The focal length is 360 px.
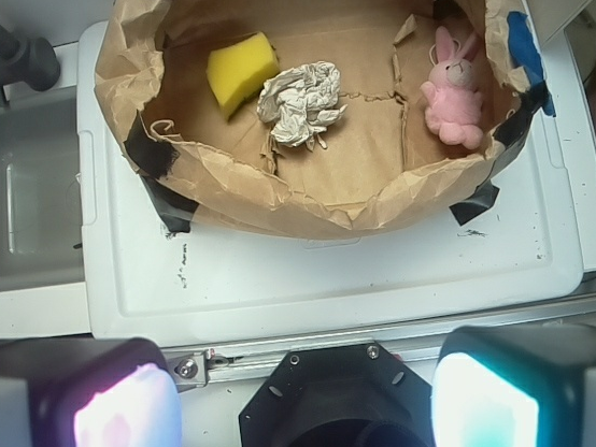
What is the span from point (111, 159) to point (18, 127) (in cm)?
12.7

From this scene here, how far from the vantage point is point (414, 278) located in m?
0.289

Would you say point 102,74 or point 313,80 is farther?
point 313,80

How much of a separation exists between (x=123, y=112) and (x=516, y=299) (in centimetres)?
31.5

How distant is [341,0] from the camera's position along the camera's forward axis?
1.002 ft

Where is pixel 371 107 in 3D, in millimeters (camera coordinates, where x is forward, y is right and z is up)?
(299, 62, 97)

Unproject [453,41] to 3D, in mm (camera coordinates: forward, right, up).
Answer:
(289, 129, 151)

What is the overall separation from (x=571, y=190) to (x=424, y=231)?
0.451 feet

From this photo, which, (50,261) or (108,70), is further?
(50,261)

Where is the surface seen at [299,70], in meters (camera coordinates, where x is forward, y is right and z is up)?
(0.263, 0.001, 0.113)

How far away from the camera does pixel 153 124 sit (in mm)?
198

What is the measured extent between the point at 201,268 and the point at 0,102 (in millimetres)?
275

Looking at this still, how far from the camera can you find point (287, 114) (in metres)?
0.268

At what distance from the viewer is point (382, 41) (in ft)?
1.007

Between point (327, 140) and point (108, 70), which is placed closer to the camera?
point (108, 70)

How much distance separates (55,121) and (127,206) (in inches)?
5.12

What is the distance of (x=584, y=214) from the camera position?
0.960ft

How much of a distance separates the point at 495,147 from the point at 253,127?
186mm

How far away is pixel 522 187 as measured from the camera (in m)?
0.295

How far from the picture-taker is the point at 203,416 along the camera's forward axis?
281 mm

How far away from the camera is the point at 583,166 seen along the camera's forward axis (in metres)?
0.298
